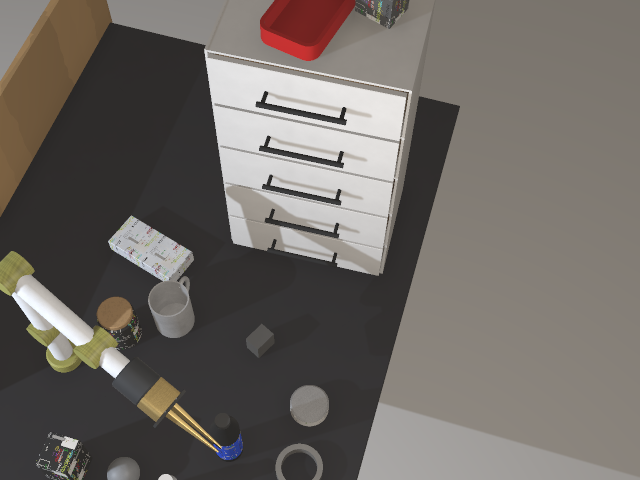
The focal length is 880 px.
Distance of the can near [309, 405] from the lens in m? around 1.90 meters
Depth check: which is nearer the camera, the box near [151, 250] or the ball near [123, 469]? the ball
Can you tell how far the mug near [171, 303] is from the camera in m? around 2.05 meters
Under 4.4 meters from the camera, point [525, 267]? yes
what is distance between the ball near [123, 469] and the can near [309, 405]
Answer in m. around 0.41 meters
Of the two, point [97, 395] and point [461, 7], which is closest to the camera? point [97, 395]
Pick the nearer of point [277, 474] and point [565, 294]. point [277, 474]
